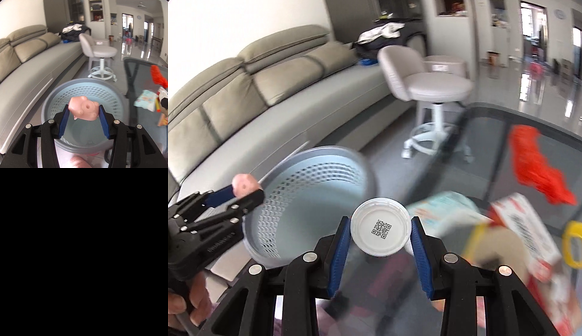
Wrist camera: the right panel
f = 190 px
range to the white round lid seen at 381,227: 12.0 centimetres
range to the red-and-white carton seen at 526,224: 15.5 centimetres
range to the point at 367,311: 16.3 centimetres
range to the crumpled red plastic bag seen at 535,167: 19.8 centimetres
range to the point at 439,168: 30.6 centimetres
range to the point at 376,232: 11.9 centimetres
